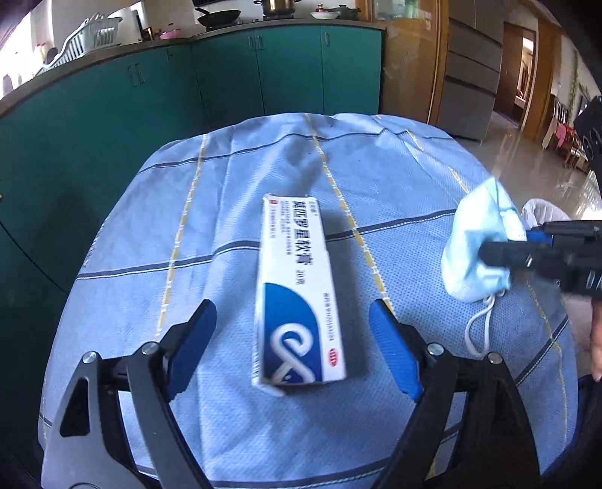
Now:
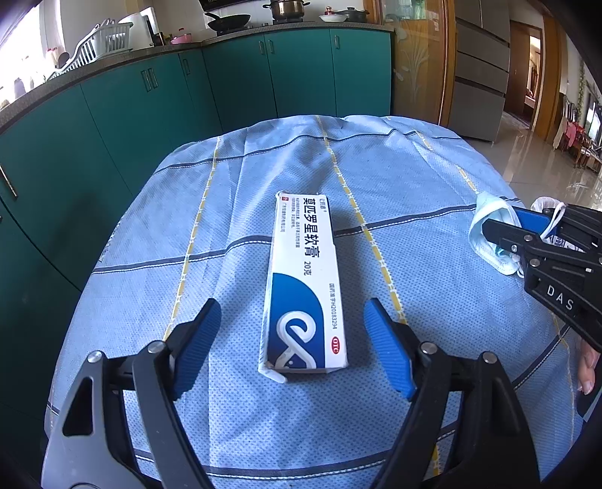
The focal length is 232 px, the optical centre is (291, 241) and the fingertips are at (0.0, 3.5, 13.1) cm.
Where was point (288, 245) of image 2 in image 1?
[279, 252]
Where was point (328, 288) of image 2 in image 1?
[322, 298]
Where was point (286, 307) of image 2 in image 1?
[280, 319]
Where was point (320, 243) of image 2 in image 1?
[312, 250]
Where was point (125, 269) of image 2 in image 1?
[110, 275]
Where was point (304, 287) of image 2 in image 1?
[297, 297]
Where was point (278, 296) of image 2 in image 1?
[272, 307]
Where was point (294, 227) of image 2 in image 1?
[284, 232]
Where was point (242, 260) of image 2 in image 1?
[230, 267]
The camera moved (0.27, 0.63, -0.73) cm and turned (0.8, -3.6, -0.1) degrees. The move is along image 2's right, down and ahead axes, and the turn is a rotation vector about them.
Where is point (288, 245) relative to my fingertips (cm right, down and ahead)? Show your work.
Match in image 1: (279, 252)
Lens distortion: small
Without the rotation = (279, 252) rotated by (-0.8, 3.6, 0.1) degrees = (294, 255)
Parallax in y = 255 - 245 = 10 px
Pixels from centre = 255 - 241 = 14 px
Depth = (focal length × move down - pixels from centre × move ahead) / parallax = (232 × 0.63 - 14 × (-0.73)) / 10 = (146.16 - (-10.22)) / 10 = 156.38 / 10 = 15.6 cm
Right of the camera = (x - centre x) × depth / focal length = (288 - 291) × 15.6 / 232 = -0.2 cm
Down from the camera = (y - centre y) × depth / focal length = (245 - 241) × 15.6 / 232 = 0.3 cm
Offset = (right, down, depth) - fingertips = (-0.2, 0.3, 15.6) - (0.0, 3.5, 13.1) = (-0.2, -3.2, 2.5) cm
Would closing now pinch that exact spot? no
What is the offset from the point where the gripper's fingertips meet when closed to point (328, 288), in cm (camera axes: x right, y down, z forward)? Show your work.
Match in image 1: (322, 298)
Lens distortion: small
Without the rotation = (322, 298) rotated by (-0.8, 3.6, 0.1) degrees = (337, 302)
Parallax in y = 302 - 288 = 14 px
Pixels from centre = 302 - 241 = 61 px
Depth = (focal length × move down - pixels from centre × move ahead) / parallax = (232 × 0.63 - 61 × (-0.73)) / 14 = (146.16 - (-44.53)) / 14 = 190.69 / 14 = 13.6 cm
Right of the camera = (x - centre x) × depth / focal length = (328 - 291) × 13.6 / 232 = 2.2 cm
Down from the camera = (y - centre y) × depth / focal length = (288 - 241) × 13.6 / 232 = 2.8 cm
Offset = (right, down, depth) - fingertips = (2.2, 2.8, 13.6) - (0.0, 3.5, 13.1) = (2.2, -0.7, 0.5) cm
Would closing now pinch that exact spot? maybe
